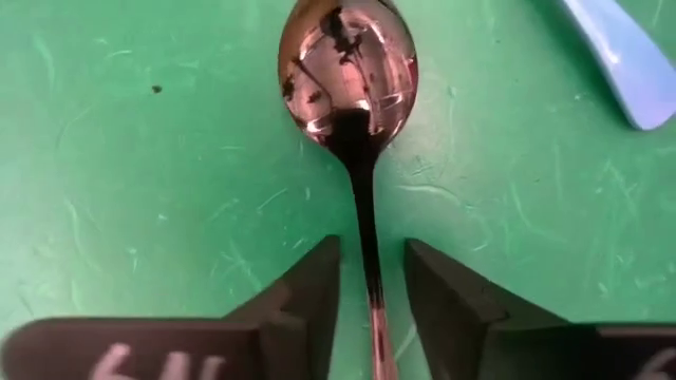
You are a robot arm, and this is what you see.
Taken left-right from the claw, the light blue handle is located 6.6 centimeters to the right.
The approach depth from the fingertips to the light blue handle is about 0.5 centimeters.
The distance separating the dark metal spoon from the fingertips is 5.0 centimeters.
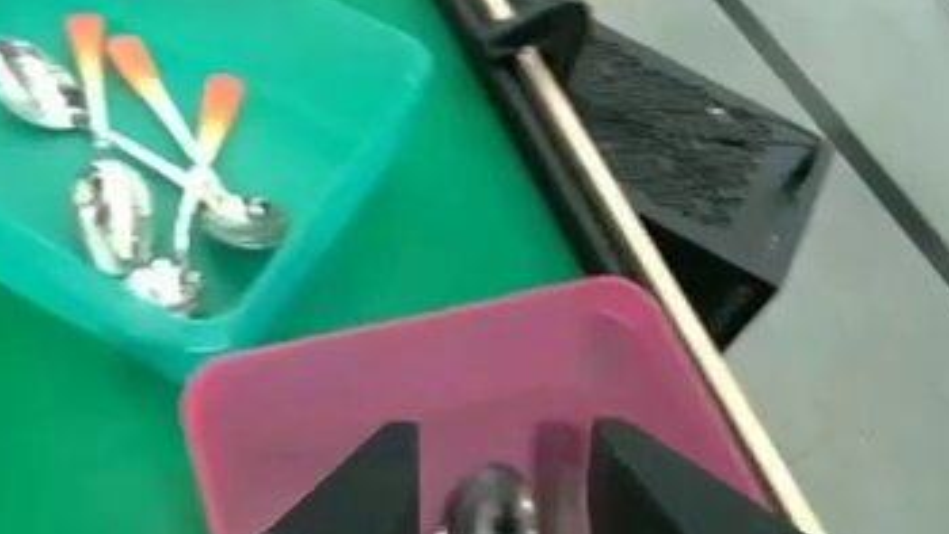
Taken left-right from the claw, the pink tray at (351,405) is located 3.4 centimeters to the left.
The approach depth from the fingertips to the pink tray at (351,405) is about 22.0 centimeters.
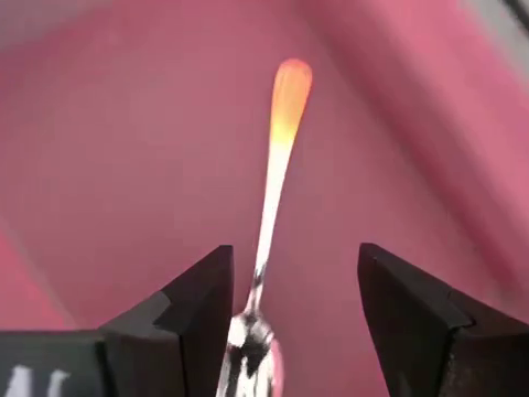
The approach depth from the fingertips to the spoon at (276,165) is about 7.7 centimeters.
